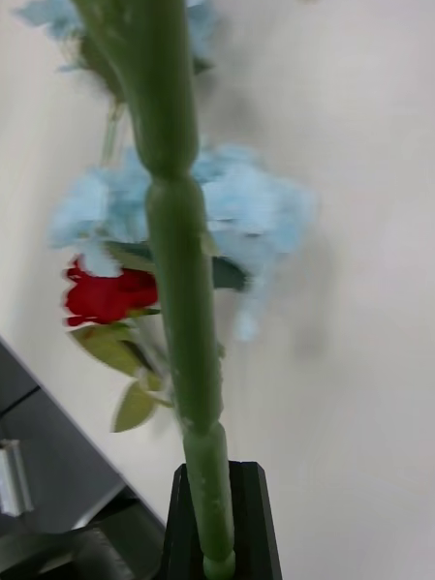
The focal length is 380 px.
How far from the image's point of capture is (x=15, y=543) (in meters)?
0.44

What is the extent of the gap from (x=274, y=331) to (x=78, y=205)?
15.5cm

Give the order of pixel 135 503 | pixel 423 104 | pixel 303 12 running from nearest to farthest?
pixel 423 104, pixel 303 12, pixel 135 503

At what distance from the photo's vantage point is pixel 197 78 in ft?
0.94

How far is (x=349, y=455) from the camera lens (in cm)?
25.2

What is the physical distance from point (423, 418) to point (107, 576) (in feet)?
1.63

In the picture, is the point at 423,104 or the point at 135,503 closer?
the point at 423,104

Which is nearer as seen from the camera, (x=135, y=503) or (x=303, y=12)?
(x=303, y=12)

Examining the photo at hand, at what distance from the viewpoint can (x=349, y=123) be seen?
0.23 metres

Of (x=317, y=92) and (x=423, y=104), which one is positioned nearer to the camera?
(x=423, y=104)

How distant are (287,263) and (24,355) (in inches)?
15.68

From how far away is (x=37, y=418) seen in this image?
6.417 ft

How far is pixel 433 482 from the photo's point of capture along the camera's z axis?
224 millimetres

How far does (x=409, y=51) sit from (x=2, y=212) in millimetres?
478

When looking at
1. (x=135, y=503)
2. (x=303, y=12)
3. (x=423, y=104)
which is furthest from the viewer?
(x=135, y=503)

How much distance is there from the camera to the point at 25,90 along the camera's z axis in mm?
425

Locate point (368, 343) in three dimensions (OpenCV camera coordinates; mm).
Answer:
(93, 33, 236)

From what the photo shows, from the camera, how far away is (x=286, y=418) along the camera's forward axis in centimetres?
27.6

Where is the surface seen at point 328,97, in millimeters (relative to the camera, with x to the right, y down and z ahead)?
(69, -119, 232)

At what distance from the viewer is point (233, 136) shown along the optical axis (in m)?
0.27

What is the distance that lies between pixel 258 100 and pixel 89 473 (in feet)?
6.12

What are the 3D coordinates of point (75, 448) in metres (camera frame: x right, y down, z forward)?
(-0.669, 0.747, 1.779)

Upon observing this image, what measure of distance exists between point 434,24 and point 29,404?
2227mm
